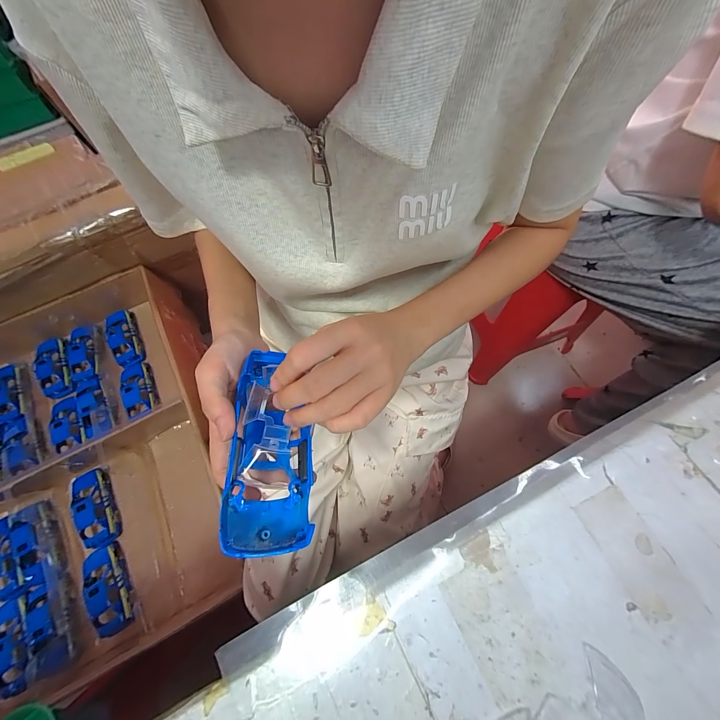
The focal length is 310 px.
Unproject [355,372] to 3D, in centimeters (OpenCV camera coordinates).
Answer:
(-0.3, 0.7, 18.2)

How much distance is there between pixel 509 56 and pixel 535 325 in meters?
0.658

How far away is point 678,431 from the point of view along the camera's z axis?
0.785ft

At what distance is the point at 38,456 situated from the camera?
56.7 centimetres

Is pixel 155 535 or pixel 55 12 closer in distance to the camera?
pixel 55 12

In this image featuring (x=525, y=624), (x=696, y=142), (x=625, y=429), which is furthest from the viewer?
(x=696, y=142)

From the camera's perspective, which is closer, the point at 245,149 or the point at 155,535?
the point at 245,149

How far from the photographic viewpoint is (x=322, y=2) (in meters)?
0.140

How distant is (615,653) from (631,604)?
31 millimetres

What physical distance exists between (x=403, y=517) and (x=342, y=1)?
0.528 metres

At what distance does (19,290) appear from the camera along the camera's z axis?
1.756ft

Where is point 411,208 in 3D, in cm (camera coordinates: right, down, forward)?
(3.6, -10.7, 21.5)

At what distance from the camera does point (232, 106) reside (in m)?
0.160

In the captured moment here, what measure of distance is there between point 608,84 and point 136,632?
0.836 meters

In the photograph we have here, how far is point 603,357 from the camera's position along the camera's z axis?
1023 millimetres

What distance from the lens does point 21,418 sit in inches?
23.56

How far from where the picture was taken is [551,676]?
0.194m

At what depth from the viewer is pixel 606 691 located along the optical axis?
19.0 cm

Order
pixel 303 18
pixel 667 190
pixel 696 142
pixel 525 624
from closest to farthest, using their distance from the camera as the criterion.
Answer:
pixel 303 18
pixel 525 624
pixel 696 142
pixel 667 190

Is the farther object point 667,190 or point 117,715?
point 117,715

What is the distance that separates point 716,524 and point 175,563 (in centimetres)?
67.9

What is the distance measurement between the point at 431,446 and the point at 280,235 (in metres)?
0.364

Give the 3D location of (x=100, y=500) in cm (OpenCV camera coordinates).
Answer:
(-45.2, 24.6, 53.5)
